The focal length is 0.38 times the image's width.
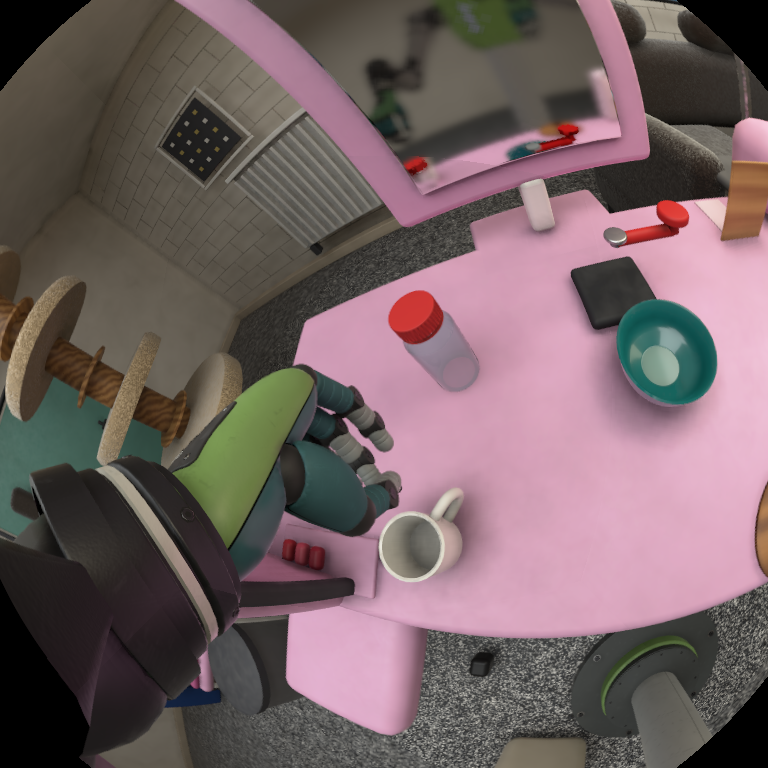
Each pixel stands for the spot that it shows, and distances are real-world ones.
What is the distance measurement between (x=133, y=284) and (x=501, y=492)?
140.13 inches

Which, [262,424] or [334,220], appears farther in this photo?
[334,220]

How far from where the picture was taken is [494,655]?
642 millimetres

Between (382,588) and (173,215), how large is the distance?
3357 millimetres

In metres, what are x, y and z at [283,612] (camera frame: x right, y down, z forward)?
(-0.110, 0.250, 0.236)

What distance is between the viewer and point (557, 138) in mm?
230

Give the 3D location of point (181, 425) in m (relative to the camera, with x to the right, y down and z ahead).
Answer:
(-1.004, 0.206, 1.191)

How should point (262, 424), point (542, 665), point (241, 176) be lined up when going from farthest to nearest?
1. point (241, 176)
2. point (542, 665)
3. point (262, 424)

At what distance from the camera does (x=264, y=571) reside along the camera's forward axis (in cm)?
27.1

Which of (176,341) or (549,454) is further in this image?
(176,341)

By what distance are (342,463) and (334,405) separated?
0.058m

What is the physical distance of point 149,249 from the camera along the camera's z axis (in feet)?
7.570

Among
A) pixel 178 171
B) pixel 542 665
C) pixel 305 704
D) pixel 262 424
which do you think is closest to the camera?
pixel 262 424

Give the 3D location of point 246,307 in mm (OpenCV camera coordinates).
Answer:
(-1627, -905, 3100)

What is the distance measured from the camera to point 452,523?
27.7 cm

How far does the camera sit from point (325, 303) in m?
2.200

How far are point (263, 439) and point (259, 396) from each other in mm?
23

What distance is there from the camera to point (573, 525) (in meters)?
0.215

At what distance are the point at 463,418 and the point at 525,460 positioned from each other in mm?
91

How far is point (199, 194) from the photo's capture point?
1884mm

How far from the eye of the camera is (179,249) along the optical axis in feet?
7.994

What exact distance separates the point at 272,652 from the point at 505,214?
1.333 metres

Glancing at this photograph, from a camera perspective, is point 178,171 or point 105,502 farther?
point 178,171
